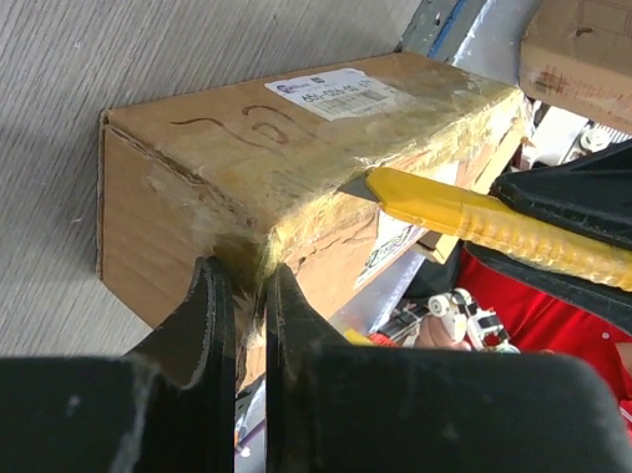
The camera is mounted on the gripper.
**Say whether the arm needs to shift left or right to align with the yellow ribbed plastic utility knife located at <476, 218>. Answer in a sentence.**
With the gripper as reference, the yellow ribbed plastic utility knife located at <476, 218> sits to the right.

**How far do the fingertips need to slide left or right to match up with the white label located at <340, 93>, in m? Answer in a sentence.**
The left/right gap between the gripper fingers and the white label located at <340, 93> measures 0.039 meters to the right.

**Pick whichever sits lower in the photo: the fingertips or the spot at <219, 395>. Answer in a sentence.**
In the photo, the spot at <219, 395> appears lower than the fingertips.

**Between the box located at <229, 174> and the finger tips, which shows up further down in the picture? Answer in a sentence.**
The finger tips are further down in the picture.

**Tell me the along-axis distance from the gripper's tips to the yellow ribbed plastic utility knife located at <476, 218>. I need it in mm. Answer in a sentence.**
In the pointing direction, the distance still to close between the jaws and the yellow ribbed plastic utility knife located at <476, 218> is 8 millimeters.

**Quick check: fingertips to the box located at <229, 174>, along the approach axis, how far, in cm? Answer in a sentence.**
The box located at <229, 174> lies ahead of the gripper tips, along the gripper axis, by 1.2 centimeters.

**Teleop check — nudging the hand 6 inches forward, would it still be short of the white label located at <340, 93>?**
nope

